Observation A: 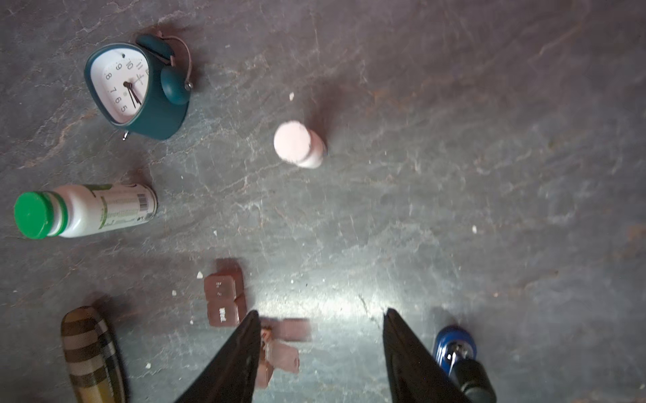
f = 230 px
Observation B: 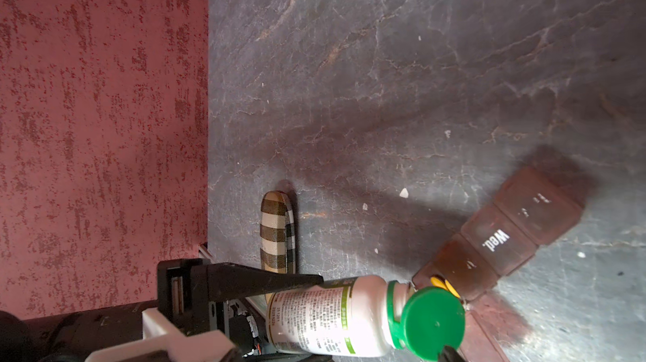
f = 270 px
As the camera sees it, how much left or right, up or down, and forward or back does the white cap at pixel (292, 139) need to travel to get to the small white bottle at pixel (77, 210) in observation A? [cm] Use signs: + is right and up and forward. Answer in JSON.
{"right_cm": -21.1, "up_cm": -5.7, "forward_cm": 3.2}
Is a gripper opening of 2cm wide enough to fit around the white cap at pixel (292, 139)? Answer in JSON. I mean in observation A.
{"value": false}
